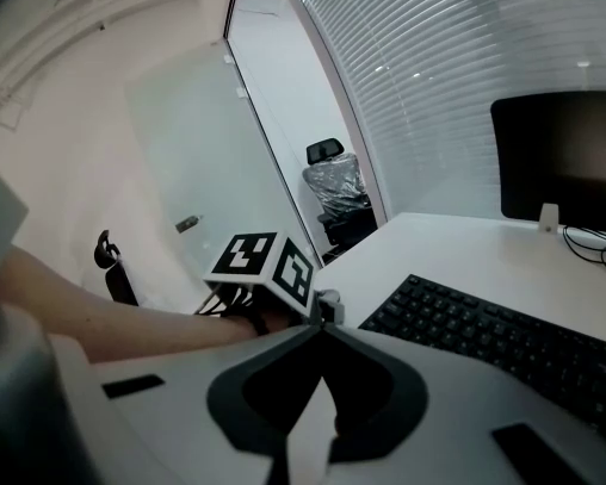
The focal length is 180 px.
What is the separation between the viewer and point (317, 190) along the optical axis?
4.882 feet

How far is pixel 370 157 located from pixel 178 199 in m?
1.33

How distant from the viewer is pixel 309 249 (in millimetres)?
1570

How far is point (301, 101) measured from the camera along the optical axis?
1561 mm

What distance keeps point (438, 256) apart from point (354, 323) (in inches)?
8.19

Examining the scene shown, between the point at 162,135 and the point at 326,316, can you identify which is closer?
the point at 326,316

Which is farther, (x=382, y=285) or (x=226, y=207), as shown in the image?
(x=226, y=207)

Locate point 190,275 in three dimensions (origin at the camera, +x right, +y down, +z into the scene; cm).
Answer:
(-92.8, 27.6, 136.5)

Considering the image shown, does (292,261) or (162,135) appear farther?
(162,135)

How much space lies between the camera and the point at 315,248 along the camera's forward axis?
157.2 centimetres

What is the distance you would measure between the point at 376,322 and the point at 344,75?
685mm

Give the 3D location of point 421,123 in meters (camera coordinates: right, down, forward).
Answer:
(0.294, -0.302, 0.345)

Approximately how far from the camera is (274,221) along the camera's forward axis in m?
1.44

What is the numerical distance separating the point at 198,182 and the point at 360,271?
133.1 cm

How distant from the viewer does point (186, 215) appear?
124.6 cm

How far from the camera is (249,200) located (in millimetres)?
1348

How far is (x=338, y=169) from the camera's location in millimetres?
1478

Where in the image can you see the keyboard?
[531, 344]
